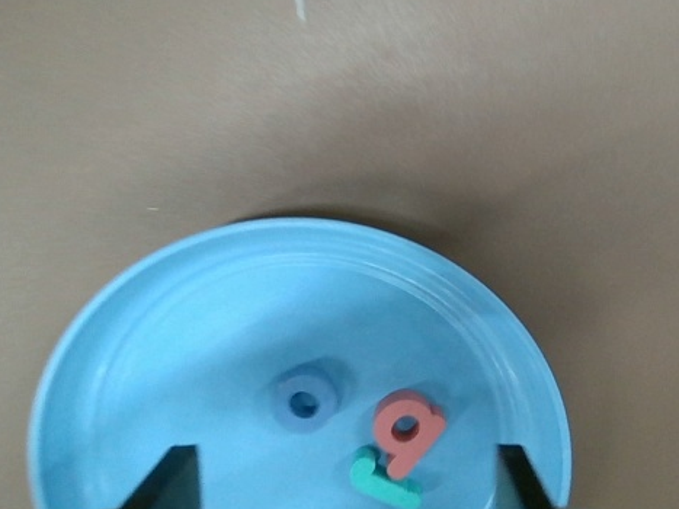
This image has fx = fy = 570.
Q: Given the point at [564, 172] and the point at [249, 474], return the one farther from the camera.
1: the point at [564, 172] 2: the point at [249, 474]
A: 2
Q: How much distance lies between the point at [436, 373] and the point at [151, 39], point to point?
1: 83 millimetres 2: 43 millimetres 3: 160 millimetres
A: 3
Q: what depth is the point at [380, 131] at
1: 202 millimetres 2: 580 millimetres 3: 343 millimetres
A: 1
